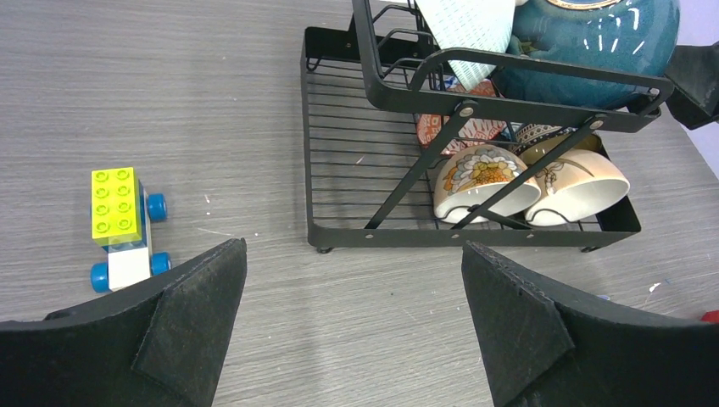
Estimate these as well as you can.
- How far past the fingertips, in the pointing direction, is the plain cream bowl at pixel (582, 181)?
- About 191 millimetres along the axis.
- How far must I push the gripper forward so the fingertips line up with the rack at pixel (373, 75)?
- 97 millimetres forward.
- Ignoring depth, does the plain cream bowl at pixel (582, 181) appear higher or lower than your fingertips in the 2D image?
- In the 2D image, the plain cream bowl at pixel (582, 181) appears higher than the fingertips.
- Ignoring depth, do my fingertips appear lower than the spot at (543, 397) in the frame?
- No.
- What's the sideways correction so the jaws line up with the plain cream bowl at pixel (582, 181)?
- For the plain cream bowl at pixel (582, 181): 245 millimetres right.
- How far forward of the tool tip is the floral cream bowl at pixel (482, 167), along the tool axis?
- 186 millimetres.
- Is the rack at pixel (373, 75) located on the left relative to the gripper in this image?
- no
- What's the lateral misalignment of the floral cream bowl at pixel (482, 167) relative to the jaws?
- Estimate: 128 millimetres right.
